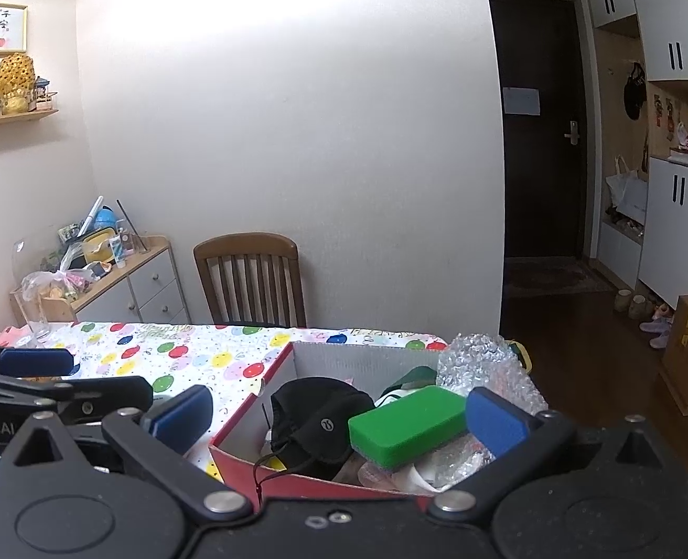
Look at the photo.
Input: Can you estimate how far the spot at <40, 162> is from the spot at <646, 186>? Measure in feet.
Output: ~10.8 feet
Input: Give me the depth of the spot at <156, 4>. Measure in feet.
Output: ~3.6 feet
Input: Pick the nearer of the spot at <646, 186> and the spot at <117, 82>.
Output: The spot at <117, 82>
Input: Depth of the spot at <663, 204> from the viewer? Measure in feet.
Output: ~5.4 feet
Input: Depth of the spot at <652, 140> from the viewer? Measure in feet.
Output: ~5.6 feet
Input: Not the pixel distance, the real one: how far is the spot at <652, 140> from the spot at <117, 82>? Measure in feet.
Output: ~9.2 feet
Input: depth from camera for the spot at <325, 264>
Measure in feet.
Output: ~4.7 feet
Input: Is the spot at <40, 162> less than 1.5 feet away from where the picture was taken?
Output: Nope
